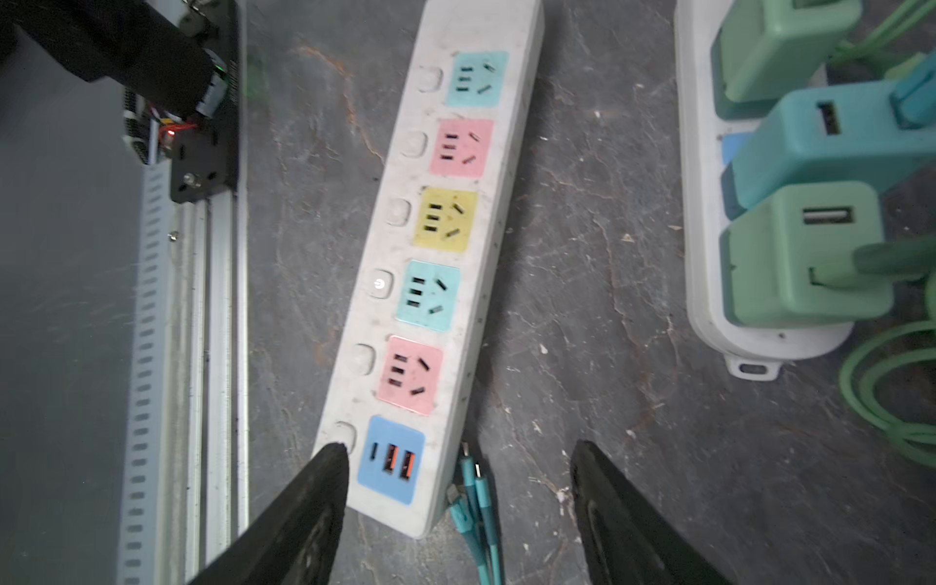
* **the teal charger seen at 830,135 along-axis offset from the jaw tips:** 51 mm
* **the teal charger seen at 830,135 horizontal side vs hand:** Right
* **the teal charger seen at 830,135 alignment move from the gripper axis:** 122 mm right; 79 mm up
